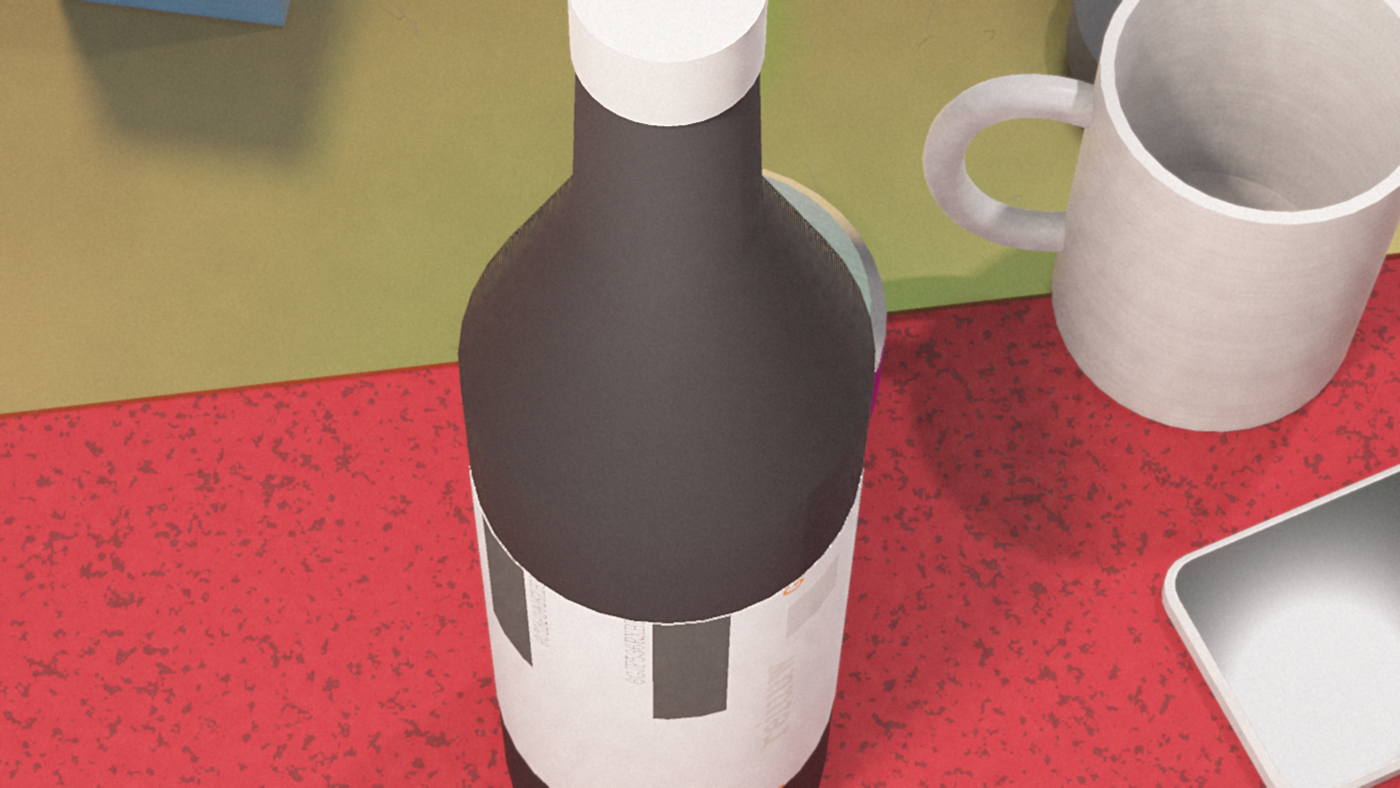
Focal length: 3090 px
### What's the length of the vector from the mug @ (1180, 257) to the bottle @ (666, 429), in inches? Tell me briefly.
~8.2 inches

### What's the length of the vector from point (1198, 64) to point (1264, 198), in inches? Tell me briefly.
~2.2 inches

### What's the length of the vector from point (1272, 347) to point (204, 749), in inches? Tell me briefly.
~10.5 inches

### What's the length of the vector from point (1367, 201) to point (1353, 434), in inches? Tell me briefly.
~4.0 inches

### what depth is the bottle @ (666, 429) at
Answer in inches. Answer in a sentence.
The camera is 20.8 inches from the bottle @ (666, 429).

### Give the depth of the mug @ (1180, 257) relative to the camera. Answer in inches. Tell me briefly.
27.5 inches or so.

### Where along the depth axis is point (1251, 223), counting from the camera, in inches? Tell me briefly.
26.6 inches from the camera.

